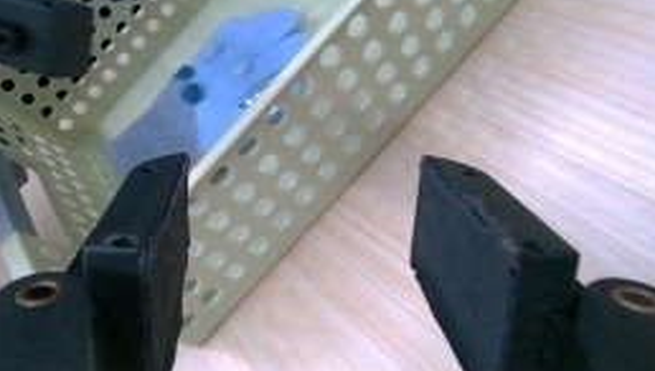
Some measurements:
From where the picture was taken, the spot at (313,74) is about 8 in away.
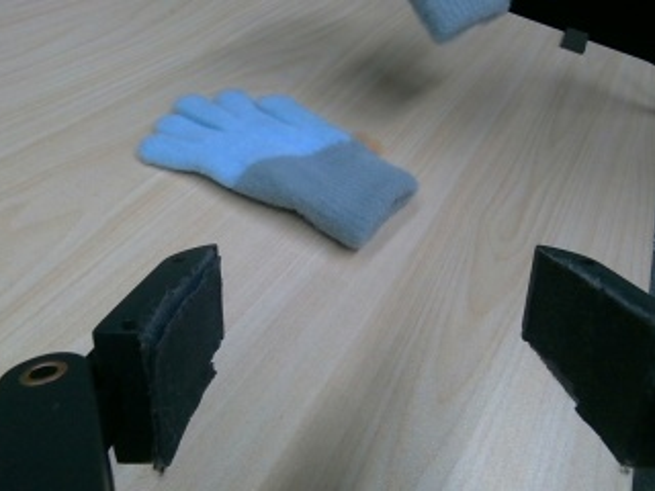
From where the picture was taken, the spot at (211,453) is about 5 in away.
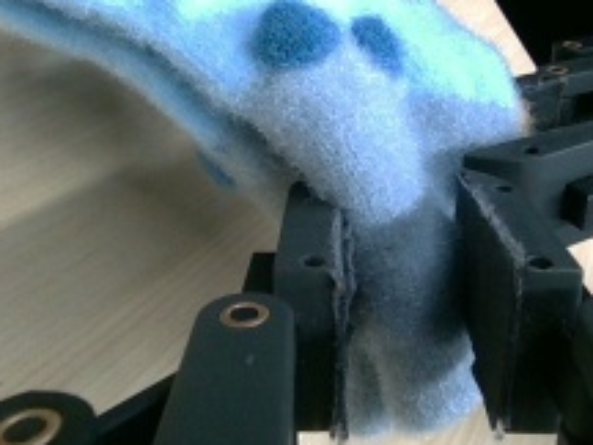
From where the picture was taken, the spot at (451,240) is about 4 in away.
